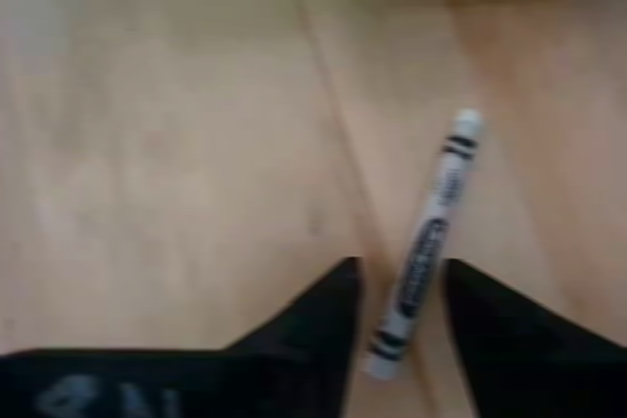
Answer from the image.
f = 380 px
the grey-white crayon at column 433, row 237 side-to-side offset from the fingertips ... 0.8 cm to the right
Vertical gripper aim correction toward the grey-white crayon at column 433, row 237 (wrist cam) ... up
